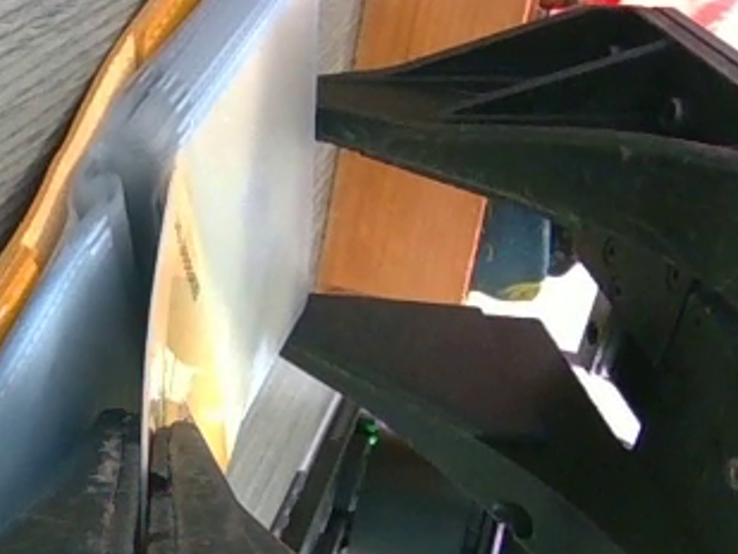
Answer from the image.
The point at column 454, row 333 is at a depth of 9.9 inches.
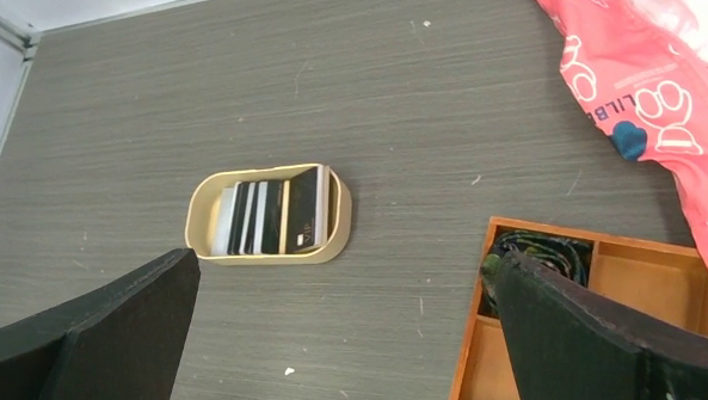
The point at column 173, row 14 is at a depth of 31.1 inches.
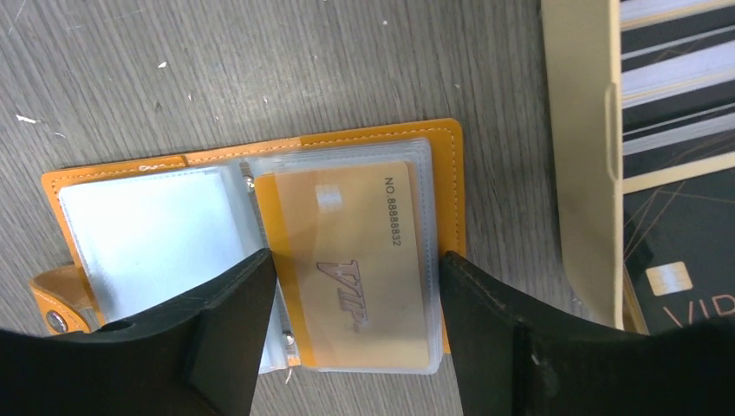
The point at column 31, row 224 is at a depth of 6.0 inches.
